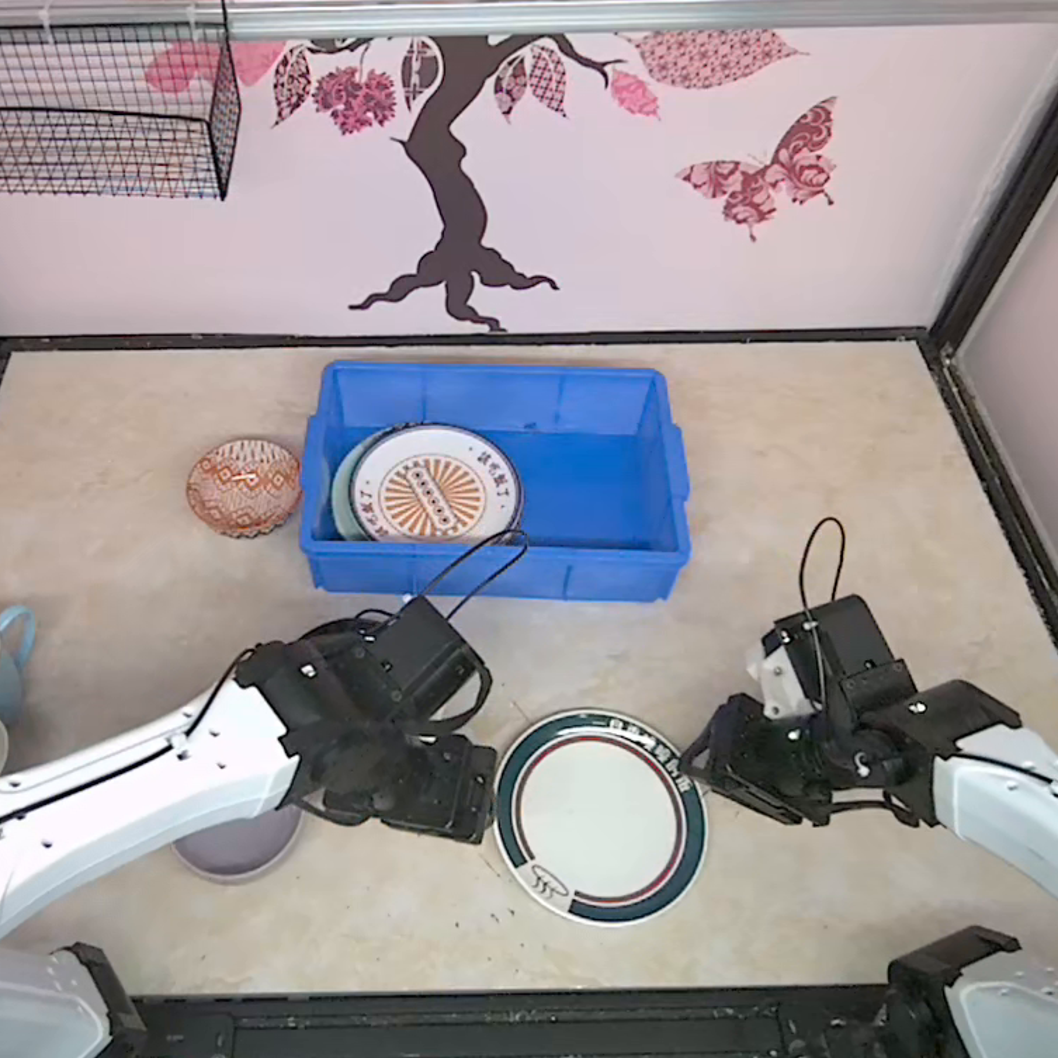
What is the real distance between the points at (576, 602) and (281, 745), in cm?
50.5
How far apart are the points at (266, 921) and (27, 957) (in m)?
0.27
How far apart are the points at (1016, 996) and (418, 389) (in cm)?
71.7
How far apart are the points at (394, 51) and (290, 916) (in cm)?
78.8
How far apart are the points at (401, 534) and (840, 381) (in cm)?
57.5
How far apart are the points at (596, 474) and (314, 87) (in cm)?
49.4
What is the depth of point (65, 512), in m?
1.08
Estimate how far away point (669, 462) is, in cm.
99.7
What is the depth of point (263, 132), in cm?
106.4
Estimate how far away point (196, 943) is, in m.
0.82
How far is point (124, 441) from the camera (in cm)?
113.4
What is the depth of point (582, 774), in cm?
89.2
